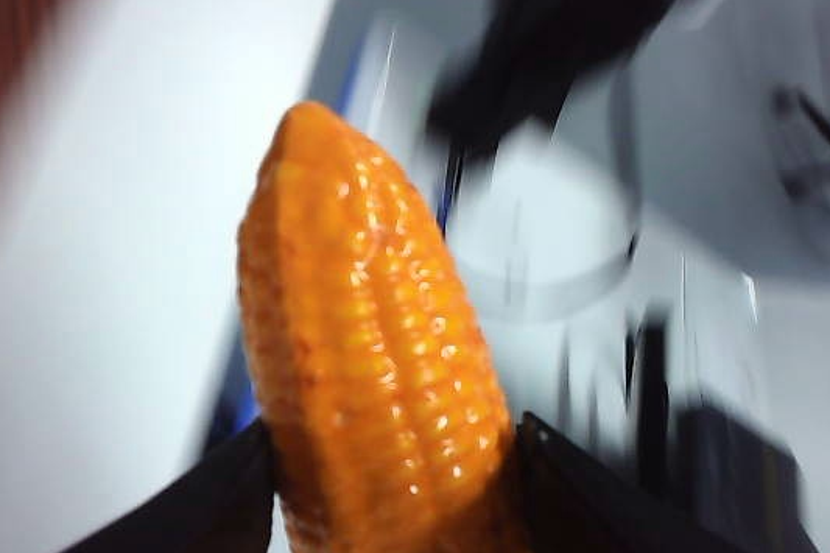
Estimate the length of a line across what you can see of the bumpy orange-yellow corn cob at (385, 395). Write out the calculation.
Physical size: about 3.9 cm
Edges: (266, 422), (494, 371)
Size in pixels = sqrt((494 - 266)^2 + (422 - 371)^2) = 234 px
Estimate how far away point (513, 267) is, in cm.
48.8
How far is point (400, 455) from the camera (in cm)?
10.7
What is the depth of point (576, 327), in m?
0.511
